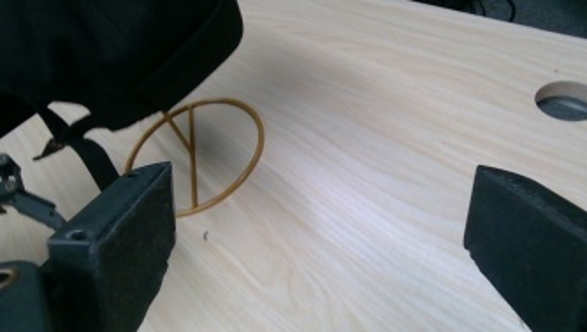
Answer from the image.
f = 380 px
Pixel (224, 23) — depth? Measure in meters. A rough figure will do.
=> ~0.24m
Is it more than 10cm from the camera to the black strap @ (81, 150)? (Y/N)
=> Y
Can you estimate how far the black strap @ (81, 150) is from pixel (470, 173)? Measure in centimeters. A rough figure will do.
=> ~30cm
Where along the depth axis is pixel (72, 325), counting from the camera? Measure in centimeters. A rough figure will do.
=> ~7cm
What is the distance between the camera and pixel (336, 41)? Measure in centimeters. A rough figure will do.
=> ~47cm
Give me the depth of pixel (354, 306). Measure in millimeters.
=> ~273mm
